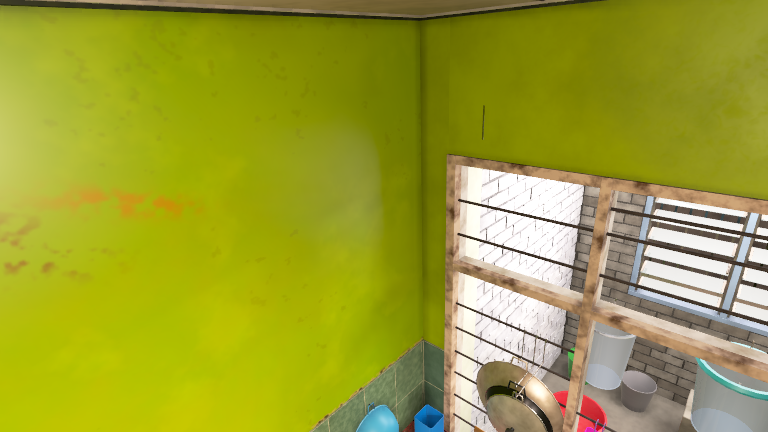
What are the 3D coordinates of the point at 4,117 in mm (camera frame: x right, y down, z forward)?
(-696, -181, 752)

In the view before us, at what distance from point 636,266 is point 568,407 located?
2.294 m

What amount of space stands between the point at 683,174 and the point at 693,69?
26.9 centimetres

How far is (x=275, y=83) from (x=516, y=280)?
1117 millimetres

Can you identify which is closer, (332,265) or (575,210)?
(332,265)

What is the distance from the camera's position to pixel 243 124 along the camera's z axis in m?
1.097

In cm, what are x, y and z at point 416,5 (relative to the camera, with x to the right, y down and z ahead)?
(9.2, -59.3, 115.5)

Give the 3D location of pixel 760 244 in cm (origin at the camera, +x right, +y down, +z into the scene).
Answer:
(421.6, 31.9, 459.4)

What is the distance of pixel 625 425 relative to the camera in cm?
330.2

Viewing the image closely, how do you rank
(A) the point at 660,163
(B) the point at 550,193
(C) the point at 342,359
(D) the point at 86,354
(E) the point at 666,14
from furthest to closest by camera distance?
(B) the point at 550,193 → (C) the point at 342,359 → (A) the point at 660,163 → (E) the point at 666,14 → (D) the point at 86,354

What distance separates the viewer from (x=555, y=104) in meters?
1.276

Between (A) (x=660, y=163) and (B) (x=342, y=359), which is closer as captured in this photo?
(A) (x=660, y=163)

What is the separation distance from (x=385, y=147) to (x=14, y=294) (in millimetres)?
1107

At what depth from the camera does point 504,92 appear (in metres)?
1.376

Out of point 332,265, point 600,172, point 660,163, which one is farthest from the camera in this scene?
point 332,265

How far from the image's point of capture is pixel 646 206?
10.471 ft

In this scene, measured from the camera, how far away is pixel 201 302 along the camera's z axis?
3.674ft

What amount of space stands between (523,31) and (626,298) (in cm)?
305.2

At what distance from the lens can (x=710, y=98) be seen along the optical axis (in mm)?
1020

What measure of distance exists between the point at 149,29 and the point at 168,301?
2.120 ft

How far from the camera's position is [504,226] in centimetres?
245.6

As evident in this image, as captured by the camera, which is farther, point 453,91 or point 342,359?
point 342,359

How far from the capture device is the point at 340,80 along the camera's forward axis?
1304mm
